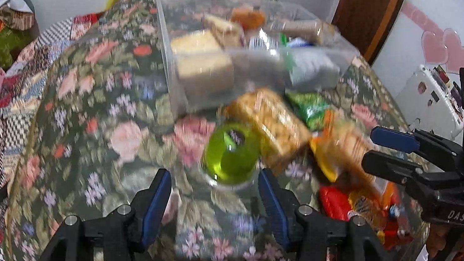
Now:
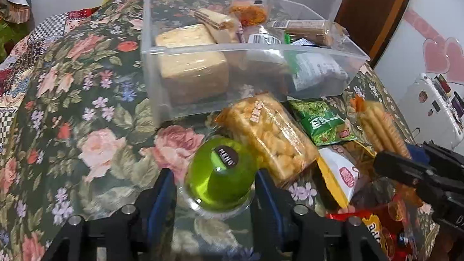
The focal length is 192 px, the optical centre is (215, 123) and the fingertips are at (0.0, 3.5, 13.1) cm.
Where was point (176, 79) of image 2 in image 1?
[190, 78]
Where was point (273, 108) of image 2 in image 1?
[272, 99]
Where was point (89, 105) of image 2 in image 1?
[113, 102]
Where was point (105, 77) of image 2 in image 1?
[125, 78]
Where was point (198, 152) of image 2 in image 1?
[212, 135]
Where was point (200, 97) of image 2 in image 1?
[211, 92]
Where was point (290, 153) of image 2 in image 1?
[287, 135]
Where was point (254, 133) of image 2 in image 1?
[257, 119]
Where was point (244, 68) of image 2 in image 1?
[247, 68]
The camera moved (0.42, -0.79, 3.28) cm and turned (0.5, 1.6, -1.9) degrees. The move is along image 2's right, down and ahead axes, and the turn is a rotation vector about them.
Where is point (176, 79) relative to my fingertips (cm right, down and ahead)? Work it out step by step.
In image 1: (190, 78)
Lens distortion: too large to triangulate
Depth by eye ≈ 12.6 cm
Right of the camera ≈ -2.7 cm
Down from the camera ≈ -3.0 cm
Offset = (right, down, depth) - fingertips = (-2.7, -3.0, 12.6) - (0.0, 3.5, 13.1) = (-2.7, -6.5, -0.5) cm
If I closed now, would that point be between the fingertips? no
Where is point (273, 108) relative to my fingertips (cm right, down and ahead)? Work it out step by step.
In image 1: (272, 99)
Lens distortion: small
Corrected for the turn = (272, 99) rotated by (-0.5, -1.6, 1.9) degrees = (267, 103)
Disparity in x = 267 - 273 = -6 px, too small to triangulate
Depth by eye ≈ 15.1 cm
Right of the camera ≈ 4.7 cm
Down from the camera ≈ -1.3 cm
Offset = (right, down, depth) - fingertips = (4.7, -1.3, 15.1) - (0.0, 3.5, 13.1) = (4.7, -4.8, 2.0) cm
If I closed now, would that point be between the fingertips? no
